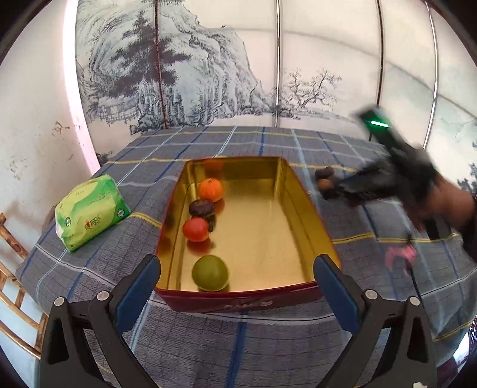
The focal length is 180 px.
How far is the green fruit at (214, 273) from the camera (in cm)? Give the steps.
Physical span: about 3.7 cm
Opposite edges: (191, 273), (229, 273)
Span in pixels = 229 - 191 = 38 px
Distance from the camera = focal length * physical span / span in pixels = 180 * 3.7 / 38 = 17.5 cm
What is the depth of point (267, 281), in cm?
19.0
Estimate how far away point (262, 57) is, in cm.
56.2
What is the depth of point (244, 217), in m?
0.270
